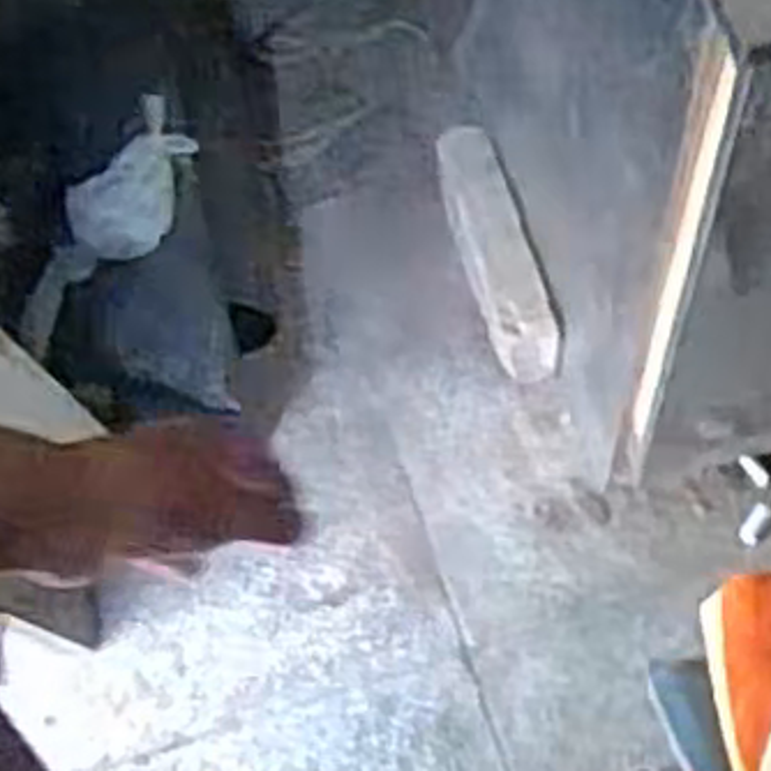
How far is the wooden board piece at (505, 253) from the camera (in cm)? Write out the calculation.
Edges: (449, 127), (542, 381)
Physical size ≈ 26.8 cm
Size in the image = √((542 − 449)² + (381 − 127)²) = 270 px
Focal length ≈ 1570 px
Depth = focal length × physical size / size in the image = 1570 × 26.8 / 270 = 155.8 cm
